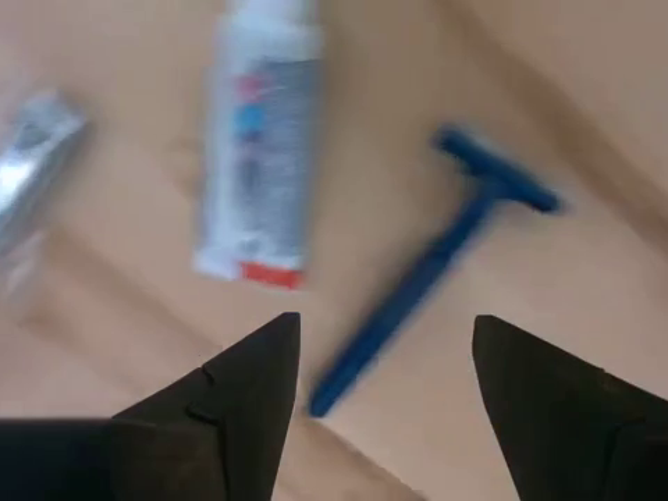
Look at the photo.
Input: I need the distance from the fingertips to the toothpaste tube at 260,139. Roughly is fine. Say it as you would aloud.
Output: Sixty-one millimetres
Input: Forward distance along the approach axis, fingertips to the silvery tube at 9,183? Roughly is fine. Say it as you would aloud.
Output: Forty-four millimetres
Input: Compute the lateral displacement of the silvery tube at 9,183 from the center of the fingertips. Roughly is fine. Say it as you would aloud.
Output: Left by one hundred nineteen millimetres
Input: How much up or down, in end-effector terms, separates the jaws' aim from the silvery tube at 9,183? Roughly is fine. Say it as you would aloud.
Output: Up by twenty-seven millimetres
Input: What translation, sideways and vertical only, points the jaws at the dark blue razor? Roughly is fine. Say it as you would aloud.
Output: Right by thirteen millimetres; up by four millimetres
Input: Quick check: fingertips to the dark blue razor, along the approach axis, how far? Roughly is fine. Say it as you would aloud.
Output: Thirty-one millimetres
